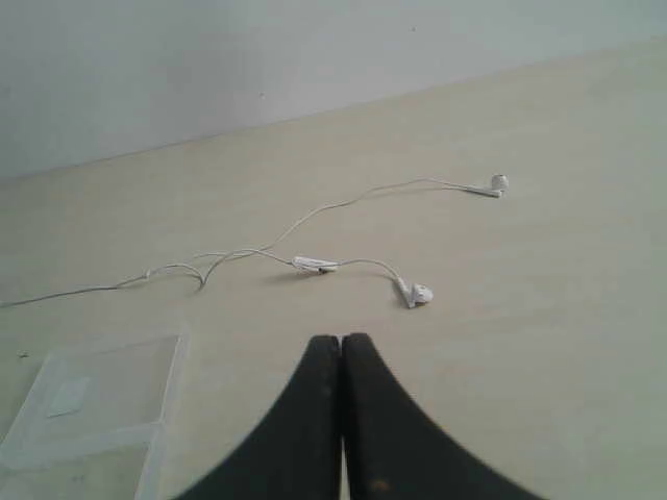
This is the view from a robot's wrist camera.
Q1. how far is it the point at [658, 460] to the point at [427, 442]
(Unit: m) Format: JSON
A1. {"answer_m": 0.243}

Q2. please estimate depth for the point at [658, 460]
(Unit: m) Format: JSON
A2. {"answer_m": 0.252}

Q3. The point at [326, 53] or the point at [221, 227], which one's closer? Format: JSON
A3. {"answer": "point at [221, 227]"}

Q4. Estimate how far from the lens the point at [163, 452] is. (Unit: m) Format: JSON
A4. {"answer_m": 0.319}

